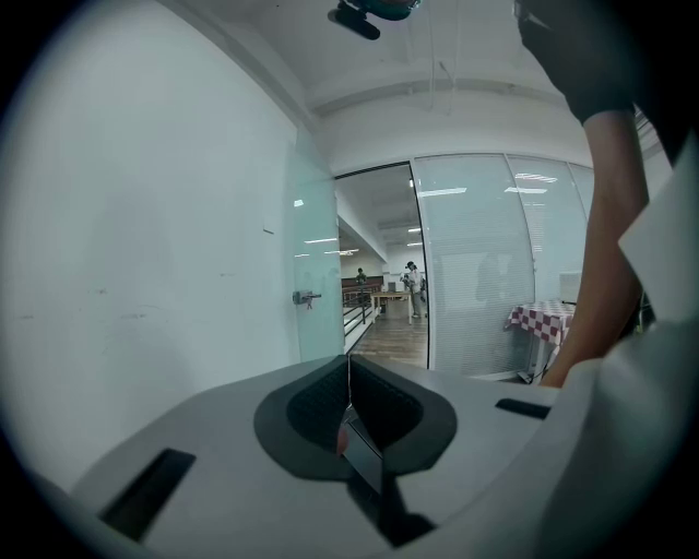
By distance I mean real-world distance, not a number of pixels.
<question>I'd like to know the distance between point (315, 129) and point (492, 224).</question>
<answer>About 229.2 cm.</answer>
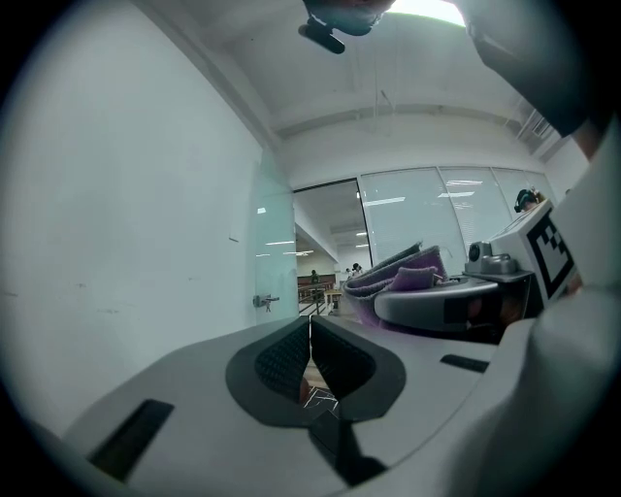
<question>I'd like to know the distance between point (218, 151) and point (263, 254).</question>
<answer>About 84.1 cm.</answer>
